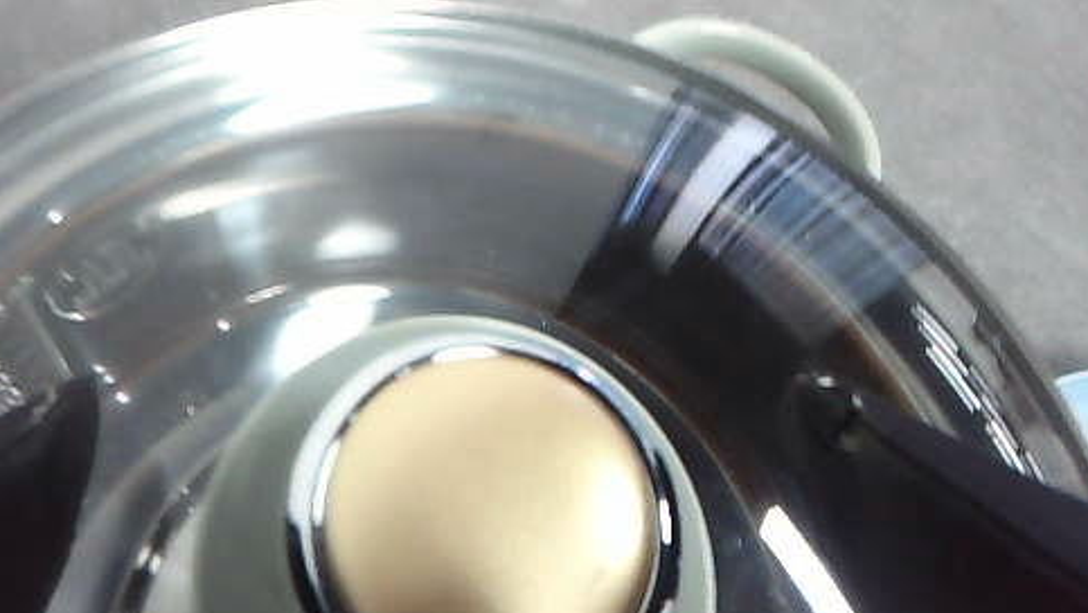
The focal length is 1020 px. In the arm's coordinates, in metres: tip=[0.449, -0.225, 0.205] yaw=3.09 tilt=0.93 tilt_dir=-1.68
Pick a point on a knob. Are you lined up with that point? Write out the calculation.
Knob: at (487, 523)
Spot straight below the gripper: (446, 404)
Error right in the image ~ 0.004 m
Error up in the image ~ -0.017 m
Image right, in the arm's axes = (cos(yaw), sin(yaw)) = (cos(3.09), sin(3.09)) = (-0.999, 0.052)
Image up, in the arm's axes = (-sin(yaw), cos(yaw)) = (-0.052, -0.999)
Move = error right * image right + error up * image up = 0.004 * (-0.999, 0.052) + (-0.017) * (-0.052, -0.999) = (-0.003, 0.017) m
New position = tip + move = (0.449, -0.225) + (-0.003, 0.017) = (0.446, -0.208) m
Distance to move = sqrt((-0.003)**2 + 0.017**2) = 0.017 m
Lined up (within 0.02 m)? 0.017 < 0.02, so yes
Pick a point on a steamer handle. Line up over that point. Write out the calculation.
Steamer handle: at (769, 73)
Spot straight below the gripper: (446, 404)
Error right in the image ~ 0.085 m
Error up in the image ~ 0.113 m
Image right, in the arm's axes = (cos(yaw), sin(yaw)) = (cos(3.09), sin(3.09)) = (-0.999, 0.052)
Image up, in the arm's axes = (-sin(yaw), cos(yaw)) = (-0.052, -0.999)
Move = error right * image right + error up * image up = 0.085 * (-0.999, 0.052) + 0.113 * (-0.052, -0.999) = (-0.091, -0.108) m
New position = tip + move = (0.449, -0.225) + (-0.091, -0.108) = (0.358, -0.333) m
Distance to move = sqrt((-0.091)**2 + (-0.108)**2) = 0.141 m
Lined up to begin with (within 0.02 m)? 0.141 >= 0.02, so no
